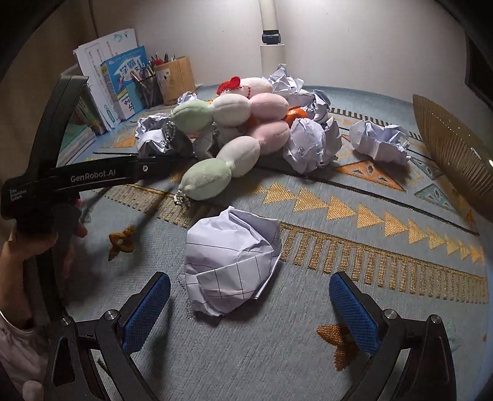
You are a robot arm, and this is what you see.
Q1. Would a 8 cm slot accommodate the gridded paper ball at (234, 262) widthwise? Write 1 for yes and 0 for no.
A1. 1

